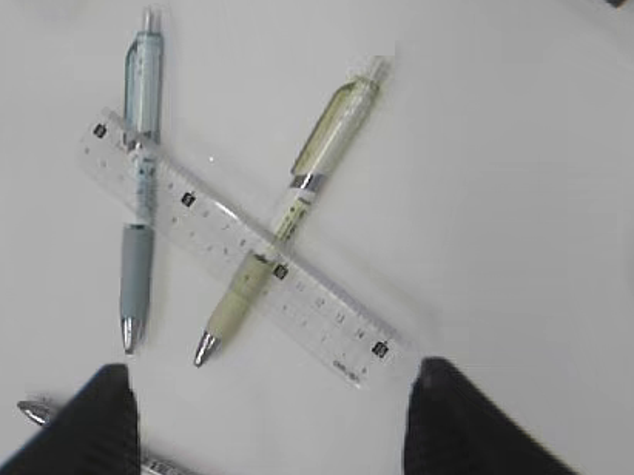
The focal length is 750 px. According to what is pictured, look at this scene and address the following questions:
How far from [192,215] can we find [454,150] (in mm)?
114

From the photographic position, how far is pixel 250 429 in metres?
0.323

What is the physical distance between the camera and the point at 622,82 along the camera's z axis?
0.297 meters

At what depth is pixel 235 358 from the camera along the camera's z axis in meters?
0.325

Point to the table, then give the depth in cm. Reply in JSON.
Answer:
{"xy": [519, 192], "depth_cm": 30.3}

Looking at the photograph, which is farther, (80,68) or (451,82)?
(80,68)

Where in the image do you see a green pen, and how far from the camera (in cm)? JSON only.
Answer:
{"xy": [279, 213], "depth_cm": 31.8}

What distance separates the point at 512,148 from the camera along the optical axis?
30.4cm

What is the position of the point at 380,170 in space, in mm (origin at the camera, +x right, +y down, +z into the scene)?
(26, -28, 314)

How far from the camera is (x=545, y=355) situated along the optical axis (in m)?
0.301

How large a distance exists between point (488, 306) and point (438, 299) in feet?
0.063

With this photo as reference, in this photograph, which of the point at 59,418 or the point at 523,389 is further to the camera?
the point at 523,389

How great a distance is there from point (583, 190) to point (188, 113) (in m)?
0.166

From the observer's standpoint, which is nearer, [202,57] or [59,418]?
[59,418]

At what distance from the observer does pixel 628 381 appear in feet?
0.970

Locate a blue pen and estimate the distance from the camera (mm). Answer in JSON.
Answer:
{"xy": [136, 273], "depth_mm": 326}

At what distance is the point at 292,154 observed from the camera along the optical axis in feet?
1.053

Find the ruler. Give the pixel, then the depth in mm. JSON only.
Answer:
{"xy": [242, 252], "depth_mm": 321}

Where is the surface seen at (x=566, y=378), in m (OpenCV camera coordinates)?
(0.096, 0.054, 0.300)

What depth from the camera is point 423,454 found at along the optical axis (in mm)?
108
